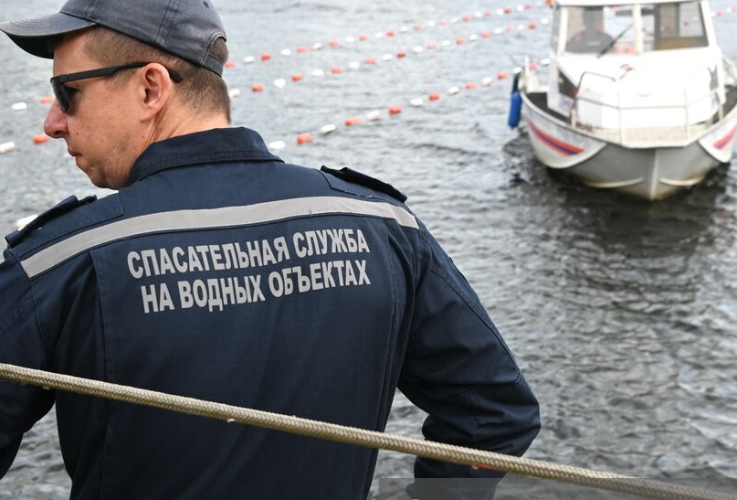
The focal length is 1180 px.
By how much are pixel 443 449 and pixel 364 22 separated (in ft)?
112

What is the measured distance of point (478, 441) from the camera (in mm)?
2813

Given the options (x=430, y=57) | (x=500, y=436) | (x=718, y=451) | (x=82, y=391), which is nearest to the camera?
(x=82, y=391)

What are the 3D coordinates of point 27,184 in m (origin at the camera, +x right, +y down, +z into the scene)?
(-5.13, -0.99, 17.87)

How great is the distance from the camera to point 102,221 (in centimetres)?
231

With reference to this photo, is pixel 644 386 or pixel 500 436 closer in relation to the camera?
pixel 500 436

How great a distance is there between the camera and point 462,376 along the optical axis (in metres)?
2.74

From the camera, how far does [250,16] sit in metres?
37.7

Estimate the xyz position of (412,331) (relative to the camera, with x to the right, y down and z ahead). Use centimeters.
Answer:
(10, 18, 267)

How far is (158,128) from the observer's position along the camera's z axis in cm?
251

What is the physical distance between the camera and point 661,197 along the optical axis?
16.4m

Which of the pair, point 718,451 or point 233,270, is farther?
point 718,451

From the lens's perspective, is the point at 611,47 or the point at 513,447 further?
the point at 611,47

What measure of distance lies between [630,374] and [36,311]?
9183 mm

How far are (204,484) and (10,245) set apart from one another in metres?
0.61

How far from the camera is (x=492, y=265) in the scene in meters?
14.1

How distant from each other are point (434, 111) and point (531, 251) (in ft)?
30.0

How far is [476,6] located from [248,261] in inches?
1530

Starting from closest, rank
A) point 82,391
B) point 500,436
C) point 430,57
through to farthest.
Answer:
1. point 82,391
2. point 500,436
3. point 430,57

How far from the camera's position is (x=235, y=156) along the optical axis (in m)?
2.49

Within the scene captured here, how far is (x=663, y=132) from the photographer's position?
15.9 m

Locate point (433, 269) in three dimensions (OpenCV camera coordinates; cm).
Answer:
(14, 4, 264)

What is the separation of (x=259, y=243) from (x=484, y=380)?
681mm
